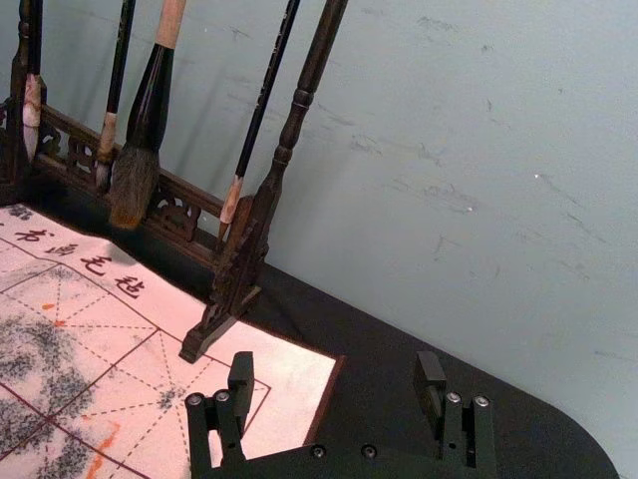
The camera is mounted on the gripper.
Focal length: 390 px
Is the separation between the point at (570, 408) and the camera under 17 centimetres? No.
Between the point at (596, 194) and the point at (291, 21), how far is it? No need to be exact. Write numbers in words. Thirty centimetres.
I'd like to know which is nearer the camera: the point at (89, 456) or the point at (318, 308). The point at (89, 456).
